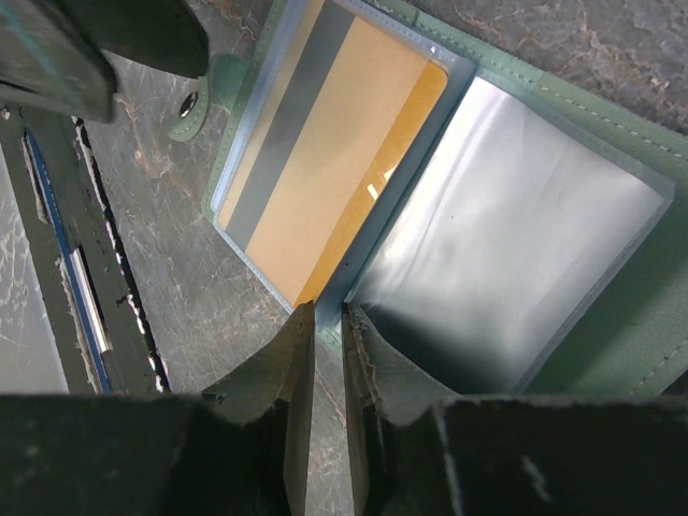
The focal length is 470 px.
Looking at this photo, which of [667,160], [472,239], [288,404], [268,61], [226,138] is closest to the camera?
[288,404]

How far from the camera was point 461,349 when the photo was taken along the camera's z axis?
12.2 cm

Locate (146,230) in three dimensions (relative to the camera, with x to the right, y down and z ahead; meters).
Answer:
(-0.102, -0.014, 0.236)

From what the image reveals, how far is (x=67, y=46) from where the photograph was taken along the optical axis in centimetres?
9.8

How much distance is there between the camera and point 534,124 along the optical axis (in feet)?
0.349

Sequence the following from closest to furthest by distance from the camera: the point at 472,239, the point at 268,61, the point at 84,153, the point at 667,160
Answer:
the point at 667,160 < the point at 472,239 < the point at 268,61 < the point at 84,153

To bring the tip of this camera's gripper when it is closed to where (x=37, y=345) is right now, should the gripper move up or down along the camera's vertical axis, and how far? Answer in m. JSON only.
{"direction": "down", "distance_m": 0.049}

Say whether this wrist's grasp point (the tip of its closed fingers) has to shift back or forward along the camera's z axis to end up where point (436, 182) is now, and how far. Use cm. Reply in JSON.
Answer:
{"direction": "back", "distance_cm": 2.6}

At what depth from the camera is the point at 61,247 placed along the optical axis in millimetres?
301

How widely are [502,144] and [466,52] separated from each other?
2.9 cm

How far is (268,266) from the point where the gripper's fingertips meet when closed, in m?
0.027

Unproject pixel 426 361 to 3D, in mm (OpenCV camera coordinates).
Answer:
(23, 29, 129)

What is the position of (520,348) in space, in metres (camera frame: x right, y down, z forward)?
(0.042, 0.022, 0.112)

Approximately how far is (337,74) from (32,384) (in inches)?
14.38

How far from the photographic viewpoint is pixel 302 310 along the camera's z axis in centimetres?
13.4

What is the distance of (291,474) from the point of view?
7.6 cm

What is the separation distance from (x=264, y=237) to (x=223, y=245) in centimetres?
4.5

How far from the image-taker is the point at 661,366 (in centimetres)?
9.8

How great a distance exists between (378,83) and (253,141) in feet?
0.173

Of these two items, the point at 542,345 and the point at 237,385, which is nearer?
the point at 237,385

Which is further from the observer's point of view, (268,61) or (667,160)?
(268,61)

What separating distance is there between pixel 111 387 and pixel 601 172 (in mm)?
279

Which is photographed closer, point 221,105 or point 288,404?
point 288,404

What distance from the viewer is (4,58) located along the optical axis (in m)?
0.101

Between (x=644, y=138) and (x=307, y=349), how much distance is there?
0.087 metres

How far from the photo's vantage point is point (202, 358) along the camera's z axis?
8.41 inches

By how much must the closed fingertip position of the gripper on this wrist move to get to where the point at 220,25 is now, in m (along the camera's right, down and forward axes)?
(-0.045, -0.111, 0.036)
